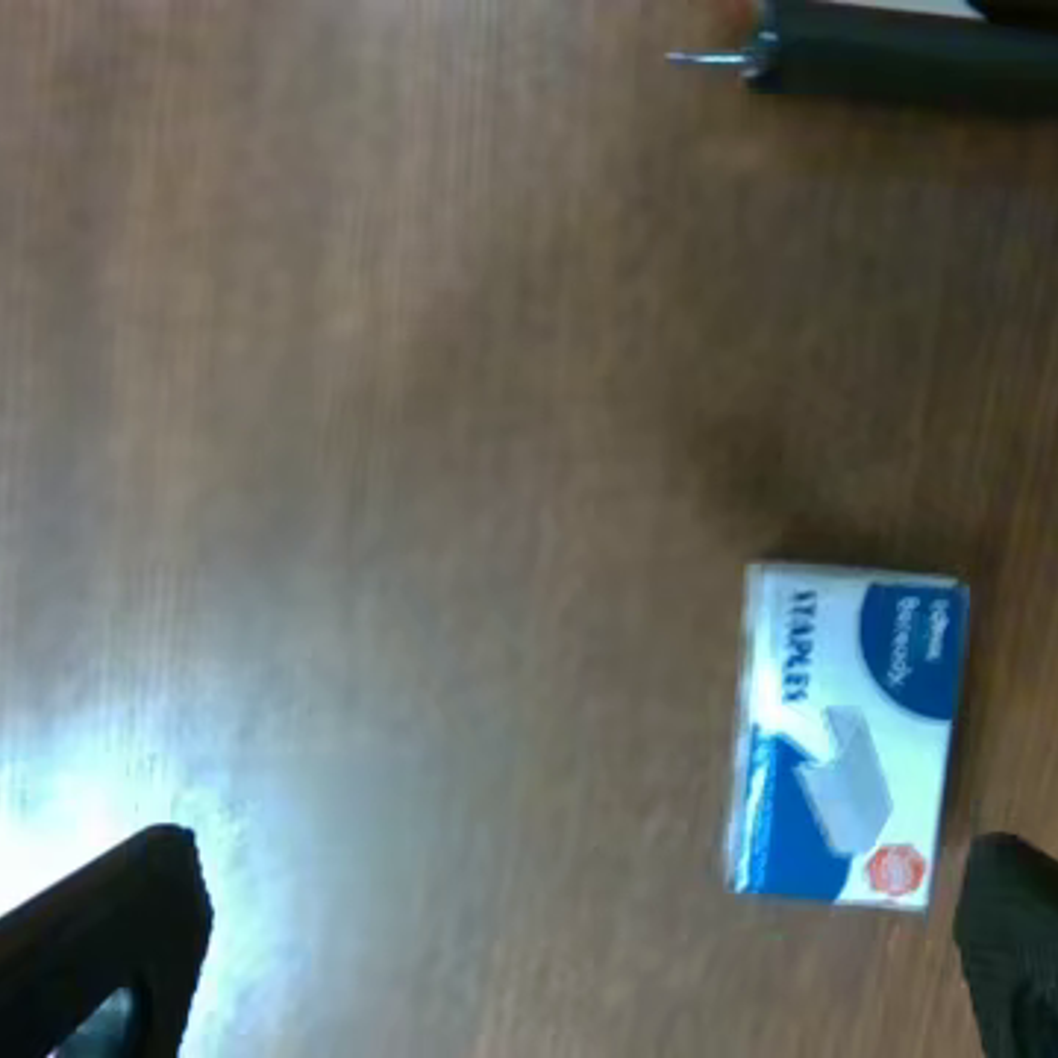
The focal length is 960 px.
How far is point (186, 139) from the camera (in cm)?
15.7
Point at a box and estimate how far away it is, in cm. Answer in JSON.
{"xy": [850, 630], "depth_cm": 14.3}
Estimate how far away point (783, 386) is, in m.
0.15
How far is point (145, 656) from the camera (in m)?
0.17
